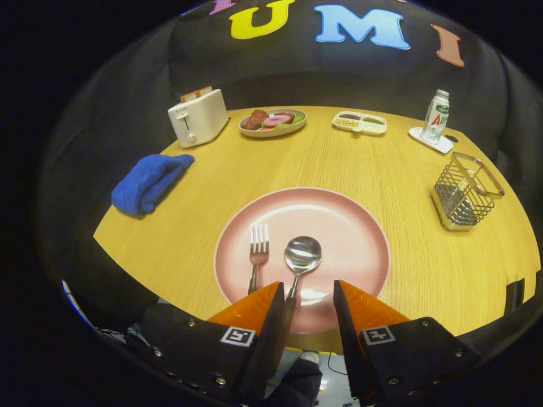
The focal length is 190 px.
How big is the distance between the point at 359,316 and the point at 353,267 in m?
0.106

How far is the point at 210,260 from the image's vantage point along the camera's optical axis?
0.222 meters

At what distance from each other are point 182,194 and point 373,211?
1.086ft

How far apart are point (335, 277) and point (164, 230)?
0.901 feet

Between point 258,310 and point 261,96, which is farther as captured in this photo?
point 261,96

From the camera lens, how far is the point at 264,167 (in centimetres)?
34.2

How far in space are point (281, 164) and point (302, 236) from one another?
0.585ft

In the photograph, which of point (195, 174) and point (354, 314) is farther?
point (195, 174)

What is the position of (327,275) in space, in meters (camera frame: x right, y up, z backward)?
(0.056, -0.088, -0.177)

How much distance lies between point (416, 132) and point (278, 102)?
1.782 feet

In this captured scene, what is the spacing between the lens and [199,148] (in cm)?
46.3

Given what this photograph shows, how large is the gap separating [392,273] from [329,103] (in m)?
0.706

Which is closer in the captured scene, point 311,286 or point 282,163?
point 311,286

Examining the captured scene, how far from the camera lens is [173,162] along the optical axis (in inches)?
13.63

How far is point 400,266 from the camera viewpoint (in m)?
0.161

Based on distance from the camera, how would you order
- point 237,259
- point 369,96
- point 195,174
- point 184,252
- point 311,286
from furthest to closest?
point 369,96, point 195,174, point 184,252, point 237,259, point 311,286

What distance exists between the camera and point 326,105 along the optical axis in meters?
0.613

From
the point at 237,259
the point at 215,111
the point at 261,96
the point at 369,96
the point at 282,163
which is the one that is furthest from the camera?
the point at 261,96

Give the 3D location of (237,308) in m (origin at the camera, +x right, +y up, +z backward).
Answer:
(-0.025, -0.073, -0.096)

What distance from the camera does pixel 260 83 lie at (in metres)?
0.620

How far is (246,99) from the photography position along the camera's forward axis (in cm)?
69.7

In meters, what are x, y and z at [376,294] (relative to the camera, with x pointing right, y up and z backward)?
(0.095, -0.101, -0.136)

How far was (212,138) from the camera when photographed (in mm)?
467
